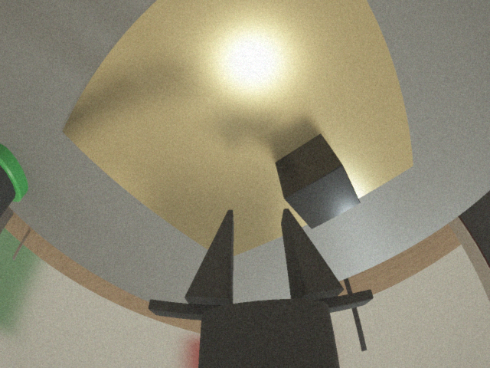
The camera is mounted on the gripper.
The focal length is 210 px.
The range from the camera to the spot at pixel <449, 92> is 119 millimeters.
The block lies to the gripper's right.
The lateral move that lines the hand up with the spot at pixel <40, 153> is 237 millimeters left.
